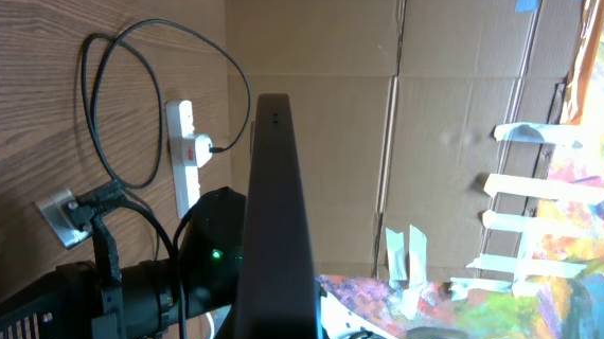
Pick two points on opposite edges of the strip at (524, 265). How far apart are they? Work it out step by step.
True size ≈ 30.7 cm
Opposite edges: (474, 261), (580, 271)
Size in pixels = √((580 - 474)² + (271 - 261)²) = 106 px
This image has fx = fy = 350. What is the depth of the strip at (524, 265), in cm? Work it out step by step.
Distance from the camera = focal length · true size / size in pixels = 350 · 30.7 / 106 = 101.4 cm
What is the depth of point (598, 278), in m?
1.010
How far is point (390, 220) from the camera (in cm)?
100.7
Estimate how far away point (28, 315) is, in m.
0.221
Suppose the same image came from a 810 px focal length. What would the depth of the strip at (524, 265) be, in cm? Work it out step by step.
Distance from the camera = focal length · true size / size in pixels = 810 · 30.7 / 106 = 234.6 cm
